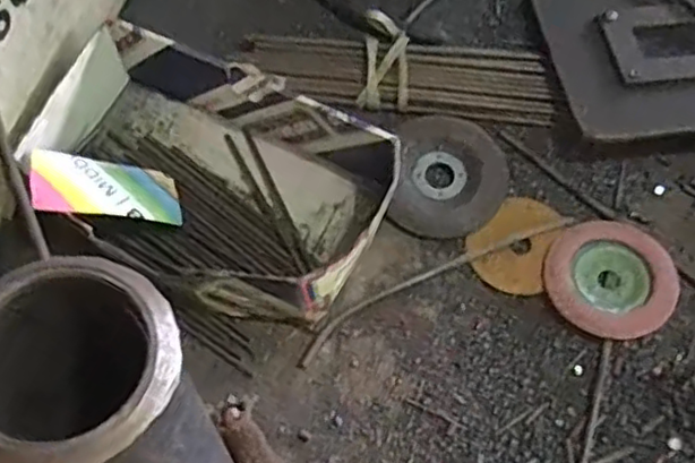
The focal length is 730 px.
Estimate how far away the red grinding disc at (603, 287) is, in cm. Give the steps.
Opposite edges: (543, 280), (680, 280)
True size ≈ 9.6 cm
Apparent size = 680 - 543 = 137 px
Distance from the camera = focal length · true size / apparent size = 730 · 9.6 / 137 = 51.2 cm
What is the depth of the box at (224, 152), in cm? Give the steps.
Opposite edges: (48, 96), (363, 252)
True size ≈ 24.0 cm
Apparent size = √((363 - 48)² + (252 - 96)²) = 352 px
Distance from the camera = focal length · true size / apparent size = 730 · 24.0 / 352 = 49.8 cm
